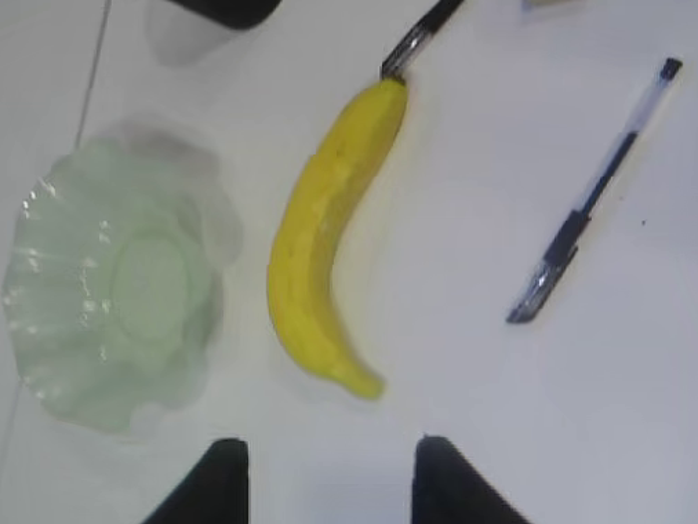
(1) How far must the end effector move forward until its tips are level with the yellow banana located at <323, 235> (inches)?
Solution: 11.9 inches.
(2) Hey, is the hand aimed at the yellow banana located at <323, 235> to within about 0.6 inches?
Solution: No.
